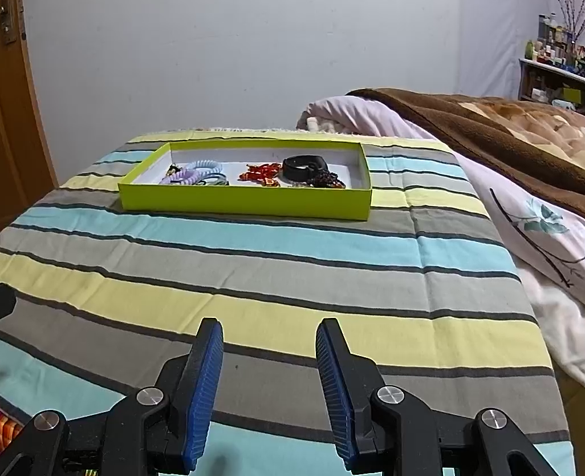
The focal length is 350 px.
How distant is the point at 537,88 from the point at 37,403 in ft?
9.292

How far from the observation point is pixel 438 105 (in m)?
0.780

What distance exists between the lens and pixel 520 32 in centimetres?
170.5

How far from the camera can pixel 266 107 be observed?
1472mm

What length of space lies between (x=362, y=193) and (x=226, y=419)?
24.0cm

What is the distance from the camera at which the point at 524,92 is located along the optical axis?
1.918 m

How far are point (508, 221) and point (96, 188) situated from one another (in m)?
0.613

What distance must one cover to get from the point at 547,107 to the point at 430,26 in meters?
0.765

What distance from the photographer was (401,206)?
1.227ft

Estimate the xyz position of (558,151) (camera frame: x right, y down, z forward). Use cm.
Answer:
(63.3, -20.2, 63.3)

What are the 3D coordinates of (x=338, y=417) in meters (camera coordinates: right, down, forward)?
(0.013, 0.046, 0.082)

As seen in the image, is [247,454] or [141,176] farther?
[141,176]

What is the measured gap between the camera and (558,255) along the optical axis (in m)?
0.401

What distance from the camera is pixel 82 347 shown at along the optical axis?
0.209 m

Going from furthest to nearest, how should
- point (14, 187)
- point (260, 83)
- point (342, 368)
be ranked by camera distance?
point (260, 83), point (14, 187), point (342, 368)

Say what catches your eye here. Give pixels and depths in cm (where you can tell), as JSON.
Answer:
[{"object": "lime-green tray", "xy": [246, 202], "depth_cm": 35.3}, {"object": "red ornament", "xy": [261, 172], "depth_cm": 43.2}, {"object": "black bracelet", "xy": [302, 168]}]

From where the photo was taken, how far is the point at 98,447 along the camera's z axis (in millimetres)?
59

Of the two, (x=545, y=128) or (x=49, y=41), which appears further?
(x=49, y=41)
